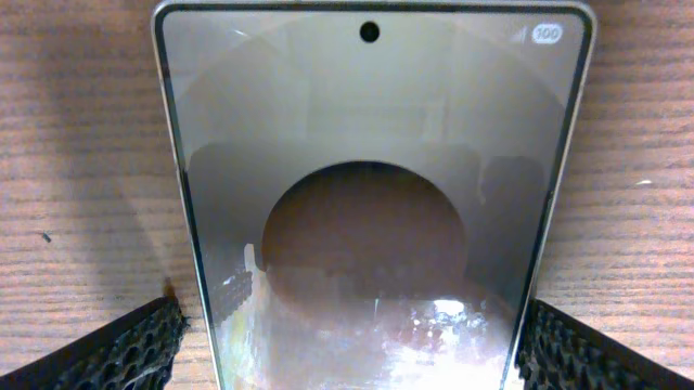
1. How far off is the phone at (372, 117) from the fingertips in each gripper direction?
right: 5 mm; up: 56 mm; back: 2 mm
